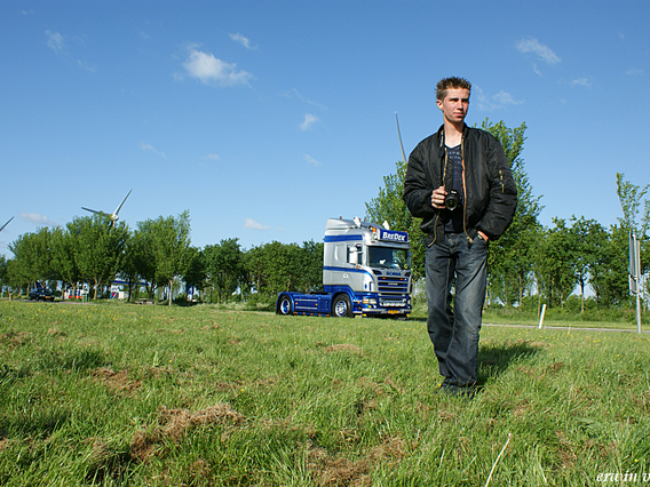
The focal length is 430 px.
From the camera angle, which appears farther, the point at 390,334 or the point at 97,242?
the point at 97,242

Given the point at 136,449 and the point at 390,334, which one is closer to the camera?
the point at 136,449

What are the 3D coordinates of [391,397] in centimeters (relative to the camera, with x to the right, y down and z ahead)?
(43, 98, 276)

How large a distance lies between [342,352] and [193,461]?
2786 mm

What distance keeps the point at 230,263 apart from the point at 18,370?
64.3 m

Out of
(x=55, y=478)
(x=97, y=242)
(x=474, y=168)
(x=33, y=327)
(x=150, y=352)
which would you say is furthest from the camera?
(x=97, y=242)

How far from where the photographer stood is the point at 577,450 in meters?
1.97

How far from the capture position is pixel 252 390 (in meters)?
2.82

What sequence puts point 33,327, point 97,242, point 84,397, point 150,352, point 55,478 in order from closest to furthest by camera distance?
1. point 55,478
2. point 84,397
3. point 150,352
4. point 33,327
5. point 97,242

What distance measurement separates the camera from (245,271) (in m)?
69.3

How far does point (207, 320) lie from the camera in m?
9.07

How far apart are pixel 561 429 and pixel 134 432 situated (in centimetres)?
210

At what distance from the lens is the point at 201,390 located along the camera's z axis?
2806 millimetres

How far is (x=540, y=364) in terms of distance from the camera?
3.90 m

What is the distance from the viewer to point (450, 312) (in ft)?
11.0

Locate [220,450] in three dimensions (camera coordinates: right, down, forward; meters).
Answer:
(-0.45, 0.89, 1.86)

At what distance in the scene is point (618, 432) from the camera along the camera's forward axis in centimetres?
207

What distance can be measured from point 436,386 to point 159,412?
1.86 meters

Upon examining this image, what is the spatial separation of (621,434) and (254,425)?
1750mm

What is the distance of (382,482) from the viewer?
1.62 m

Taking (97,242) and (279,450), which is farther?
(97,242)

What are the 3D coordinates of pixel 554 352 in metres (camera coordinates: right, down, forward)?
(2.50, 1.19, 4.71)

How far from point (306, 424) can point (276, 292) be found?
5421 centimetres
